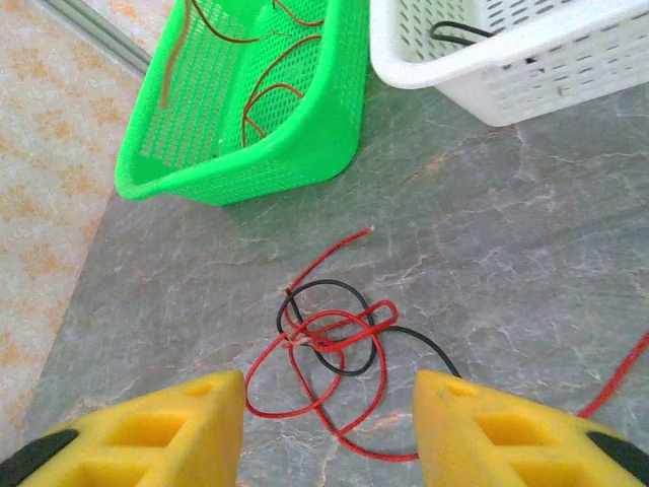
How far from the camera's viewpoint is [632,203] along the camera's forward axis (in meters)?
0.212

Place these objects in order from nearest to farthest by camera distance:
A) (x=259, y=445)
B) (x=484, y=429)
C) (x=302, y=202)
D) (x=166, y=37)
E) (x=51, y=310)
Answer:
(x=484, y=429) < (x=259, y=445) < (x=302, y=202) < (x=166, y=37) < (x=51, y=310)

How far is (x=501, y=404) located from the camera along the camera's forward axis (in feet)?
0.238

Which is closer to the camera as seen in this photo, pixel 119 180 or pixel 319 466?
pixel 319 466

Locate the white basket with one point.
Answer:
(528,60)

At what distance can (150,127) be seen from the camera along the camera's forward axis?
16.45 inches

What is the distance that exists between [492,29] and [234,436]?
331mm

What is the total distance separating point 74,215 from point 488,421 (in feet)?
2.445

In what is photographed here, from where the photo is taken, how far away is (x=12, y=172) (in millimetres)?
592

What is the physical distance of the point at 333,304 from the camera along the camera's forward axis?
0.302 metres

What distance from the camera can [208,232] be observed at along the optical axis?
432 millimetres

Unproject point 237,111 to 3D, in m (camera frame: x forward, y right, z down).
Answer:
(0.481, -0.110, -0.157)

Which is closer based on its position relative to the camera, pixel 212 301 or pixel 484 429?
pixel 484 429

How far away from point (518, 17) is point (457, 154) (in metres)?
0.113

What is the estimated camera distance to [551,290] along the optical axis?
0.220m

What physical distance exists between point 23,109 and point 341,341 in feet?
2.106

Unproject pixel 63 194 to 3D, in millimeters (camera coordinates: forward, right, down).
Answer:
(645, -436, -75)

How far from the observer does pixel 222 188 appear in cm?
35.9

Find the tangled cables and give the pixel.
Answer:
(331, 341)
